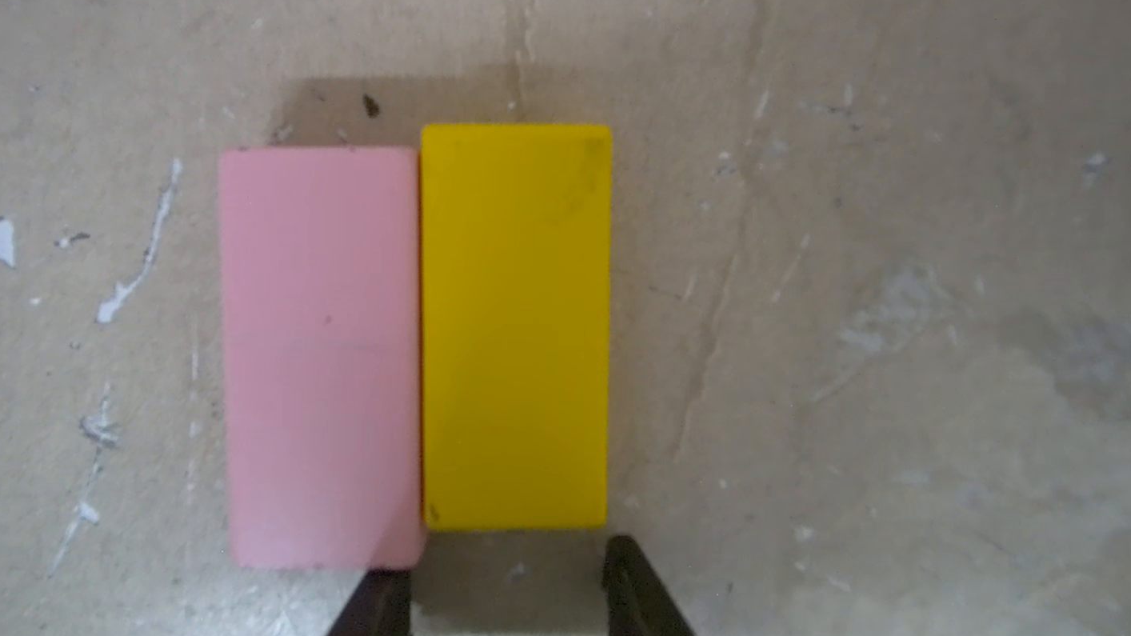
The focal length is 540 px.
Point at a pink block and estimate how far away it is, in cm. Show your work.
Position in the image: (321, 359)
Endpoints: (224, 360), (418, 356)
Size in pixels = sqrt((418 - 224)^2 + (360 - 356)^2) = 194 px
Physical size ≈ 2.9 cm
Distance from the camera = focal length * physical size / size in pixels = 540 * 2.9 / 194 = 8.1 cm
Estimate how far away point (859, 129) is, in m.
0.094
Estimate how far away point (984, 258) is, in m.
0.095
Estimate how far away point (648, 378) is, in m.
0.097
